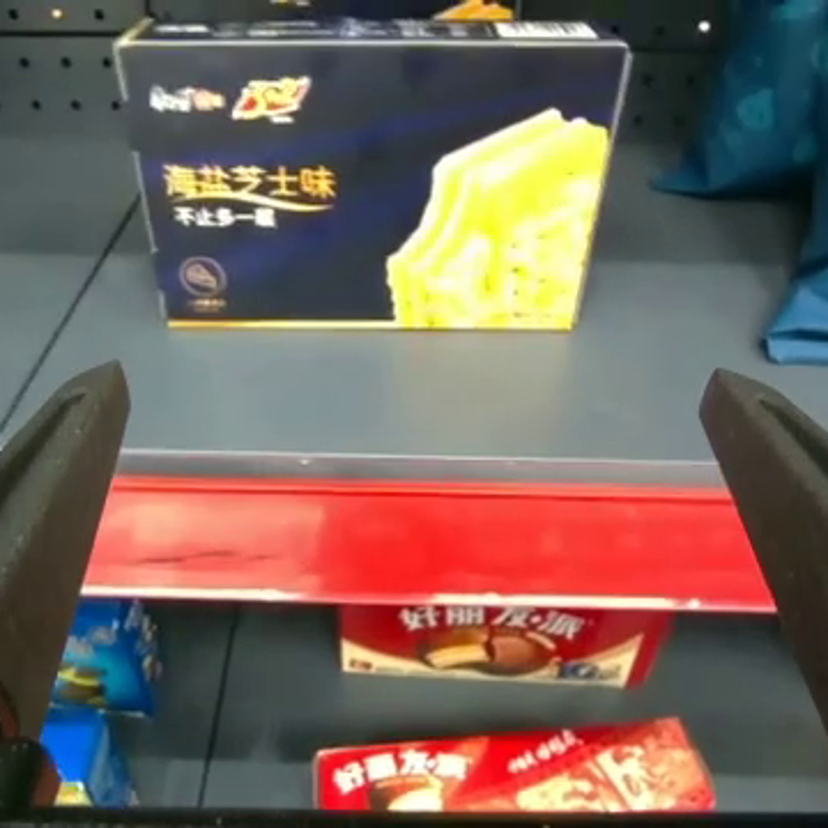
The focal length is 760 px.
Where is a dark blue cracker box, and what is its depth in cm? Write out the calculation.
Location: (373, 152)
Endpoints: (139, 173), (606, 173)
Span in the image = 606 - 139 = 467 px
Physical span ~ 16.6 cm
Distance from the camera = focal length * physical span / span in the image = 760 * 16.6 / 467 = 27.0 cm
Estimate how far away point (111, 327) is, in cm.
30.3
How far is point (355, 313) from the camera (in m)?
0.30
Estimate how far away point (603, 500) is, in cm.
24.1
